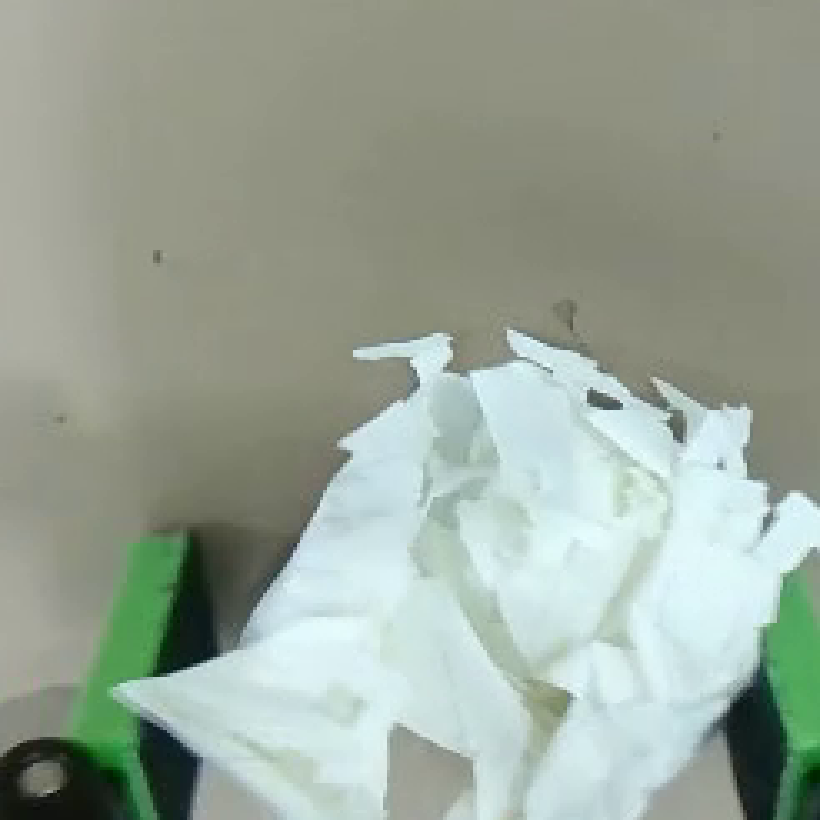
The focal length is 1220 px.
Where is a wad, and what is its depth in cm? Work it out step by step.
Pixel: (505, 615)
Edges: (327, 488), (691, 759)
Span in the image = sqrt((691 - 327)^2 + (759 - 488)^2) = 454 px
Real span ≈ 4.9 cm
Depth = focal length * real span / span in the image = 1220 * 4.9 / 454 = 13.2 cm
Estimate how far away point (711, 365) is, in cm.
13.0
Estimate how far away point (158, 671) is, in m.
0.116
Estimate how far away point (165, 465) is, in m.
0.136
